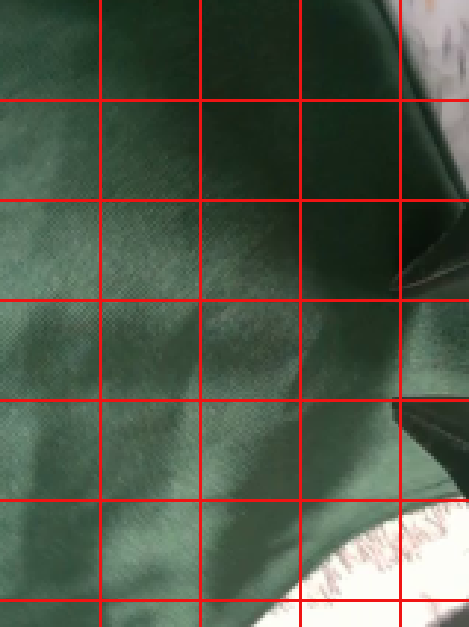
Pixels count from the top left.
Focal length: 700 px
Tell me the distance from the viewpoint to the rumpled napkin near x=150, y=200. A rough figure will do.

4 inches

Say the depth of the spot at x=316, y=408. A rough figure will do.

6 inches

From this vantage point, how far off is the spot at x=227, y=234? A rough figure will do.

5 inches

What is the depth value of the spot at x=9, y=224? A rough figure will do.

4 inches

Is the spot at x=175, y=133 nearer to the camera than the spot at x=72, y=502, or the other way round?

the spot at x=175, y=133

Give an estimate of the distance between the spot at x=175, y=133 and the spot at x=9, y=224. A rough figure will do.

1 inch

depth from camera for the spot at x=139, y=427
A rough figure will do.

6 inches

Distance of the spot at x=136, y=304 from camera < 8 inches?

yes

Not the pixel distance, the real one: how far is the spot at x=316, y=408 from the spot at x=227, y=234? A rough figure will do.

2 inches

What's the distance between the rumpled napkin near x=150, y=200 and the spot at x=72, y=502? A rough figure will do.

3 inches

